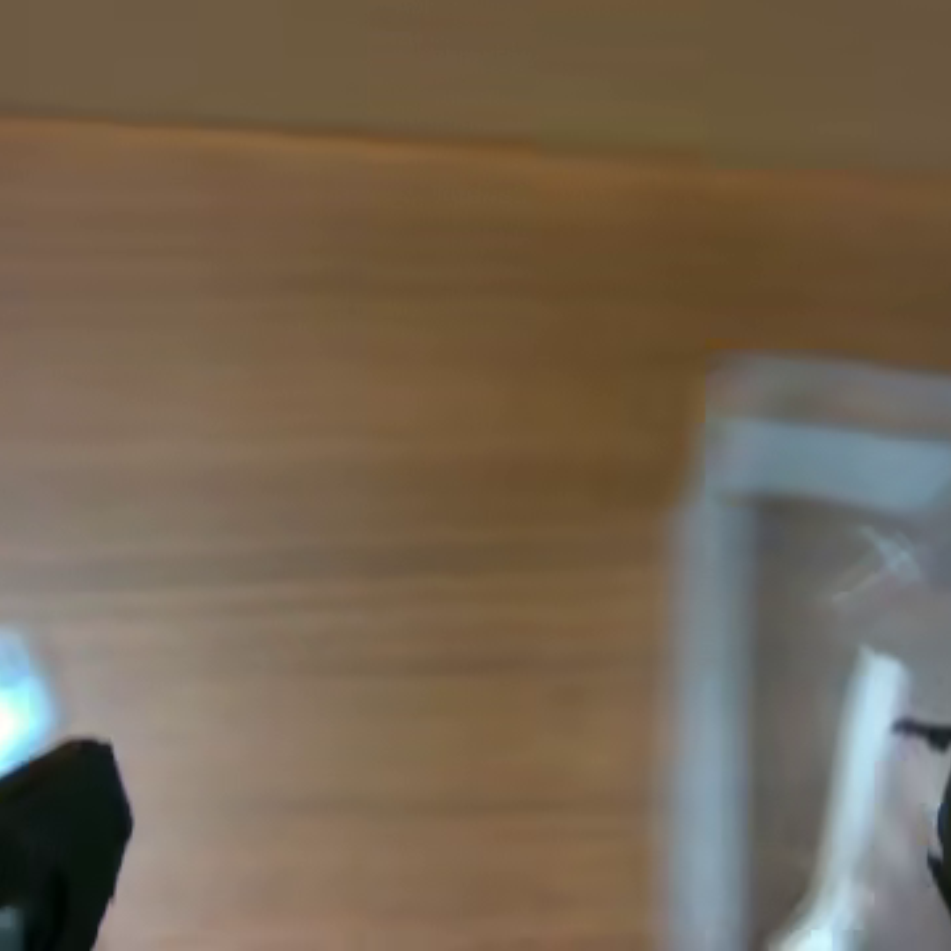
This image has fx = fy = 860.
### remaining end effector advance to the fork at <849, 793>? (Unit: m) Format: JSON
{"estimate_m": 0.178}

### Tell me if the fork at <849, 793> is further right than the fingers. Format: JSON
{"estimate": true}

